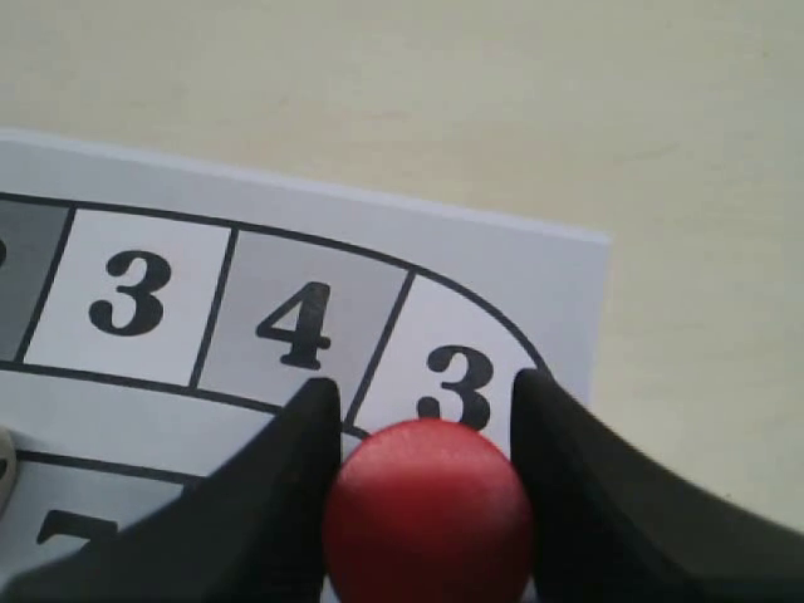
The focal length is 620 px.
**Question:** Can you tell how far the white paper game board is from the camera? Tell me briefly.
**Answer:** Depth: 16.6 cm.

